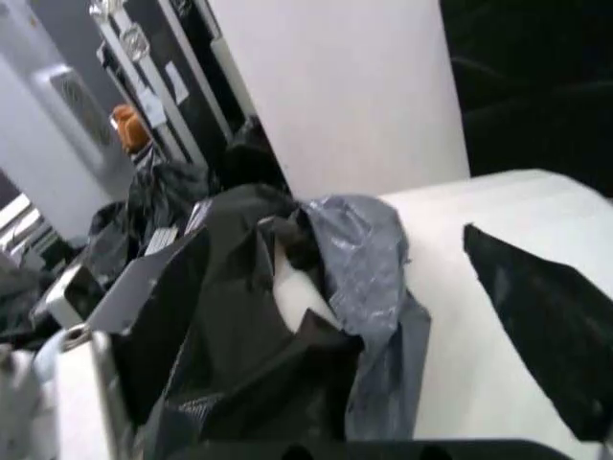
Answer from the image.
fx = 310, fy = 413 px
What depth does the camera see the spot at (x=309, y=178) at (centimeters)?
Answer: 89.6
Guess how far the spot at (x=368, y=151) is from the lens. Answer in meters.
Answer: 0.662
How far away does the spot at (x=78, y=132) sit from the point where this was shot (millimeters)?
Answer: 1439
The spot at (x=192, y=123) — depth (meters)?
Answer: 1.231
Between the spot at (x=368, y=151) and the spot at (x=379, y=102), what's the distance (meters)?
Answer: 0.105
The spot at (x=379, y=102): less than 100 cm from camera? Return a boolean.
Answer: True
